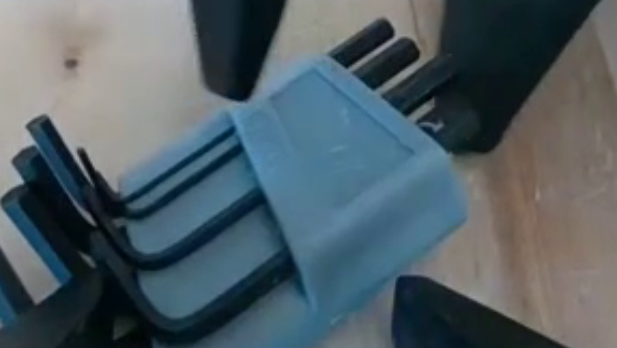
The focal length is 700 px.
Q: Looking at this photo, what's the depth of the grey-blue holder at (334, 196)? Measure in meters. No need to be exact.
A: Around 0.11 m.
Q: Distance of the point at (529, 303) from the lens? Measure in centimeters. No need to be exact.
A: Approximately 12 cm.
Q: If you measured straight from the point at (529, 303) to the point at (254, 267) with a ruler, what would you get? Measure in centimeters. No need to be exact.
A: roughly 5 cm
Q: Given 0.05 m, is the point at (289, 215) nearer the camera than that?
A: No.
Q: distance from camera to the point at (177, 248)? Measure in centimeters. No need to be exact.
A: Somewhere near 11 cm.
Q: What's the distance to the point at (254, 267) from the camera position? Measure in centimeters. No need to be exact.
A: 11 cm from the camera.
